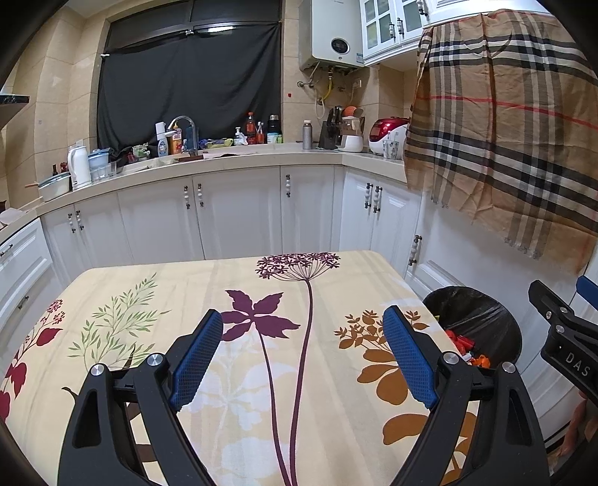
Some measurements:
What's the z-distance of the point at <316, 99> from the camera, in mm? It's roughly 1428 millimeters from the lens.
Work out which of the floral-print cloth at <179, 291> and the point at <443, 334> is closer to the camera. The point at <443, 334>, I think.
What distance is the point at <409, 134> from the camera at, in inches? Close to 21.9 inches.
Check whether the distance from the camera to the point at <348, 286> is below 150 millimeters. No
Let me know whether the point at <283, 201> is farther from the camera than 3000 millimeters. No
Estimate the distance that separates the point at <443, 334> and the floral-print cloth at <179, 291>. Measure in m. roughly 0.437 meters
